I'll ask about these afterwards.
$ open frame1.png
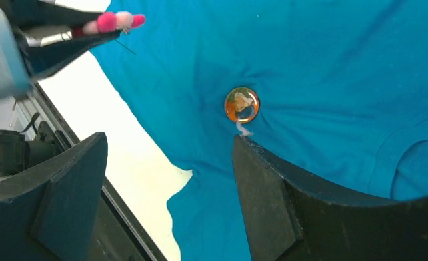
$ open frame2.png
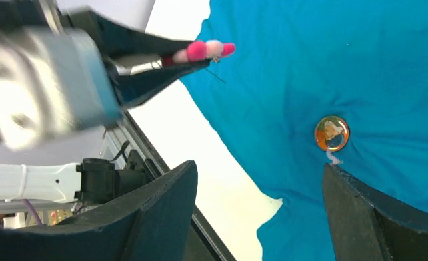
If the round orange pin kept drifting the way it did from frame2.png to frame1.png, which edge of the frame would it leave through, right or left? left
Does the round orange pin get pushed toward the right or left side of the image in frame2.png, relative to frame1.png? right
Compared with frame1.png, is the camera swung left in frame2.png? yes
